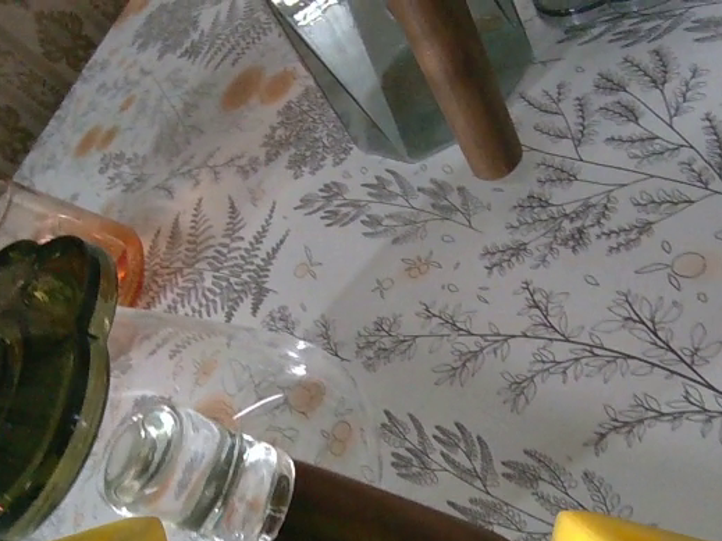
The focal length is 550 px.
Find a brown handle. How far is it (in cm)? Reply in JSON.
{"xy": [440, 27], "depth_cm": 15.4}
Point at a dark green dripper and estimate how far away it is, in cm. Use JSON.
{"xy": [4, 355], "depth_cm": 12.3}
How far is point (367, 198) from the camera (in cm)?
25.7
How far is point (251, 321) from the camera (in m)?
0.27
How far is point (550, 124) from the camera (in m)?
0.21
